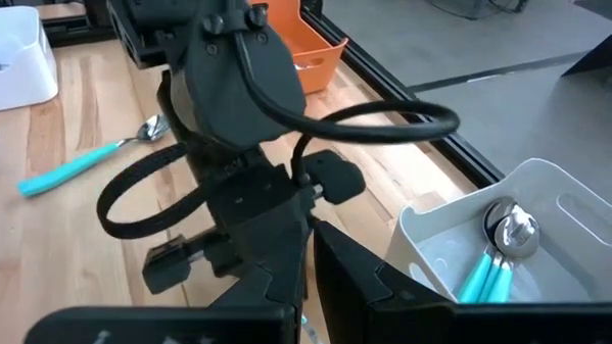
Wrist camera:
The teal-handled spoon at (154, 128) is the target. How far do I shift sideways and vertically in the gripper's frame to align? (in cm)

Left 17.5 cm, then down 3.0 cm

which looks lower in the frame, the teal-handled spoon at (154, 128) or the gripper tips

The gripper tips

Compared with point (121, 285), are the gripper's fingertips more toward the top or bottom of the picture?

Top

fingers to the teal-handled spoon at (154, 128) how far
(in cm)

About 37.1 cm

